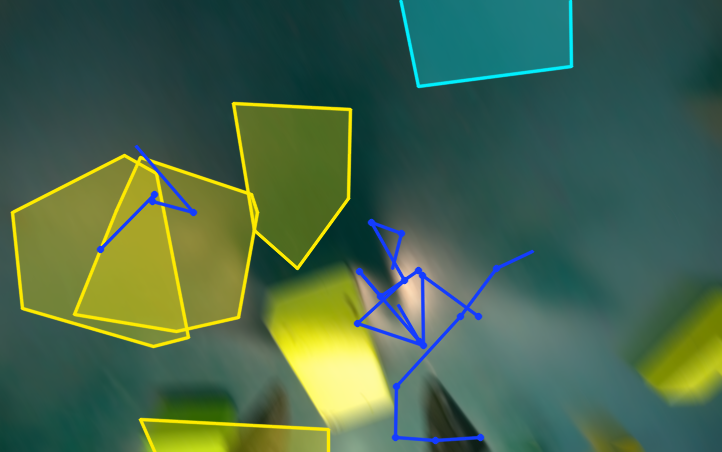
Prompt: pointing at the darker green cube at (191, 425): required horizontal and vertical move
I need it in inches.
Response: left by 2.7, down by 0.9

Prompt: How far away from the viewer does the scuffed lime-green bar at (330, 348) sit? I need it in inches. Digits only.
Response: 3.5

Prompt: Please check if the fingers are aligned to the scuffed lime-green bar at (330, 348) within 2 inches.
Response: yes

